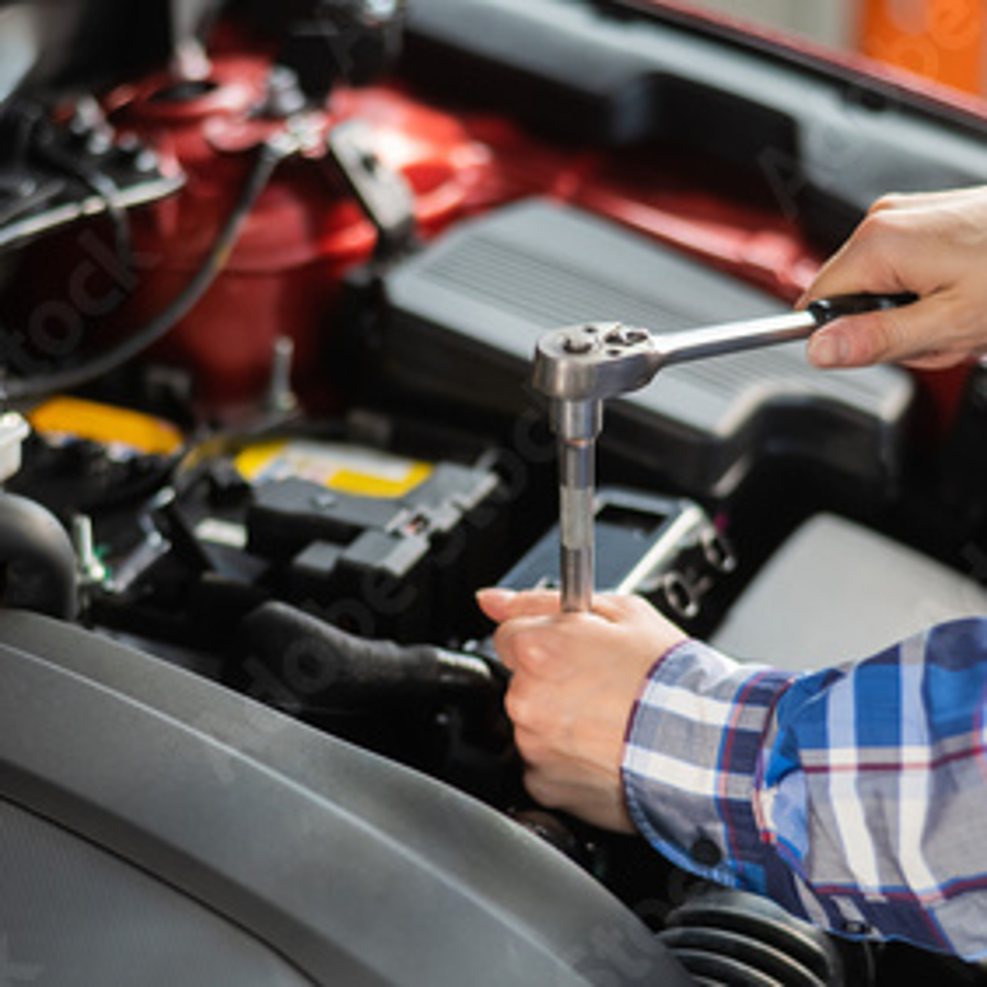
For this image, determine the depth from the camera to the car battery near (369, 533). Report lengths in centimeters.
Roughly 142.0 centimeters.

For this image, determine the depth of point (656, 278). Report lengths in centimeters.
Roughly 167.6 centimeters.

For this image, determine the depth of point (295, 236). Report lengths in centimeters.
Roughly 164.9 centimeters.

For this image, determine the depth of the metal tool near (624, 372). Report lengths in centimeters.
Roughly 123.3 centimeters.

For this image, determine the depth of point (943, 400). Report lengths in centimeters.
Roughly 165.1 centimeters.

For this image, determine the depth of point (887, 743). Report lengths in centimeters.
Roughly 114.6 centimeters.

